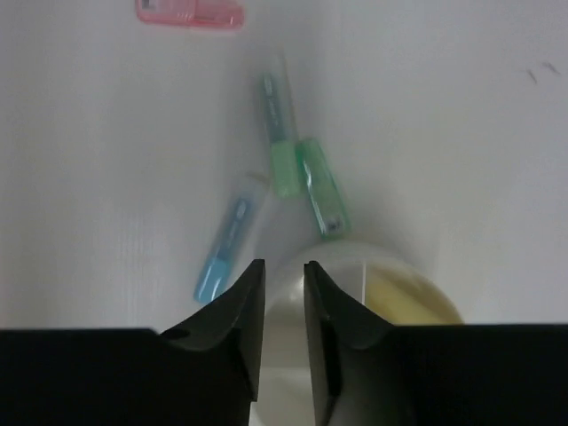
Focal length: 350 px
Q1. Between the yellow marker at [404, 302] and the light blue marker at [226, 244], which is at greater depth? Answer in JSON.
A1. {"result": "light blue marker"}

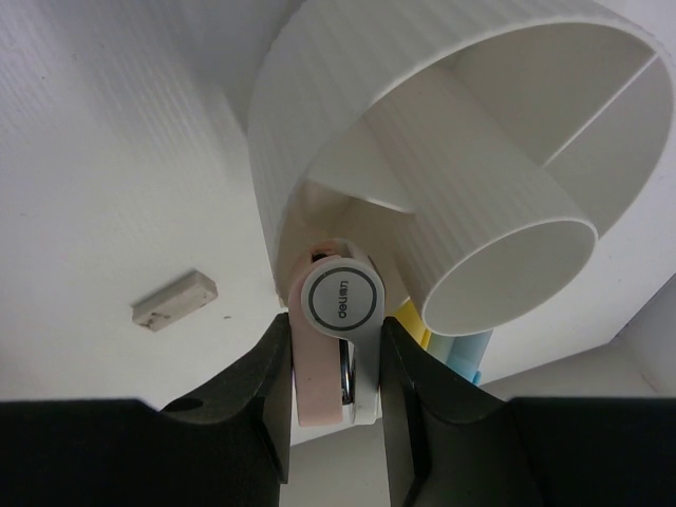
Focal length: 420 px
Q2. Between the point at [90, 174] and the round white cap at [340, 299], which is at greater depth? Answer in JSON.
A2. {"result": "point at [90, 174]"}

